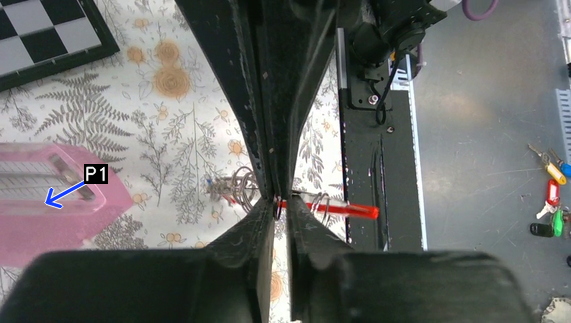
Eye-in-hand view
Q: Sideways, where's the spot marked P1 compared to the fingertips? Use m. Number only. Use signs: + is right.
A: -0.183
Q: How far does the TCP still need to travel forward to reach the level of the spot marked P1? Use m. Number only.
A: 0.038
